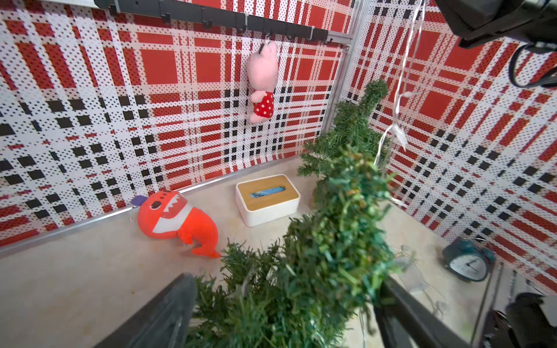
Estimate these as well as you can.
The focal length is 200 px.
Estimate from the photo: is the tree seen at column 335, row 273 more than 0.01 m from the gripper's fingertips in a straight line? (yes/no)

Yes.

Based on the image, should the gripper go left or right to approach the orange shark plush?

Left.

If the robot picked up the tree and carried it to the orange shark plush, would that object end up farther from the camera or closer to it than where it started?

Farther.

